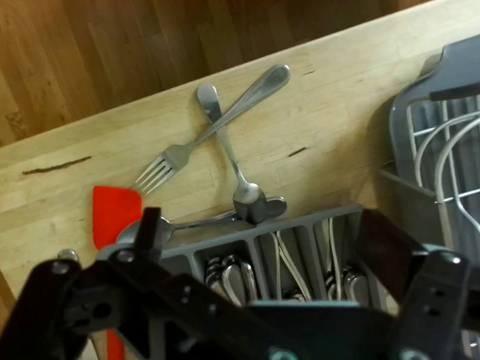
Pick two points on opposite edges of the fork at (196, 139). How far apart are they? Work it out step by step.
Physical size: about 20.7 cm
Edge pixels: (136, 189), (287, 66)
Size in the image = sqrt((287 - 136)^2 + (189 - 66)^2) = 195 px
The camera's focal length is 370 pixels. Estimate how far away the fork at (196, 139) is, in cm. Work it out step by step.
Distance = focal length * physical size / size in the image = 370 * 20.7 / 195 = 39.3 cm
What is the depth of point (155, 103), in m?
0.388
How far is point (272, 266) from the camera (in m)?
0.420
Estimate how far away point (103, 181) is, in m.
0.413
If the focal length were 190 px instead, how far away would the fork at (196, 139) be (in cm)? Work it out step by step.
Distance = focal length * physical size / size in the image = 190 * 20.7 / 195 = 20.2 cm
